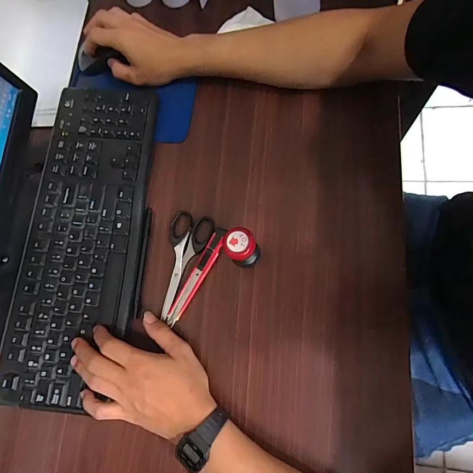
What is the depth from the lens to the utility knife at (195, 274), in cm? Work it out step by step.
Edges: (224, 229), (169, 326)
True size across the view ≈ 14.3 cm
Size in pixels = √((224 - 169)² + (326 - 229)²) = 112 px
Focal length ≈ 320 px
Depth = focal length × true size / size in pixels = 320 × 14.3 / 112 = 40.9 cm
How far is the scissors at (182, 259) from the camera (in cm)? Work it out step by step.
Edges: (213, 220), (161, 319)
True size across the view ≈ 14.7 cm
Size in pixels = √((213 - 161)² + (319 - 220)²) = 112 px
Depth = focal length × true size / size in pixels = 320 × 14.7 / 112 = 42.0 cm
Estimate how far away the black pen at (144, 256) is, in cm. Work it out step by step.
Edges: (149, 208), (135, 318)
True size across the view ≈ 14.9 cm
Size in pixels = √((149 - 135)² + (318 - 208)²) = 111 px
Depth = focal length × true size / size in pixels = 320 × 14.9 / 111 = 43.0 cm
